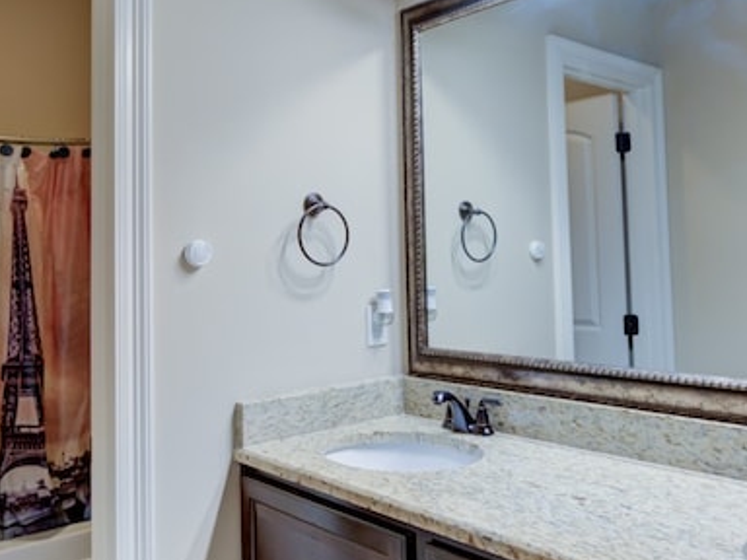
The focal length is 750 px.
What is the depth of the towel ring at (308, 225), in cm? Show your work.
Opposite edges: (318, 192), (318, 269)
Real size ≈ 20.4 cm
Apparent size = 269 − 192 = 77 px
Distance = focal length × real size / apparent size = 750 × 20.4 / 77 = 198.7 cm
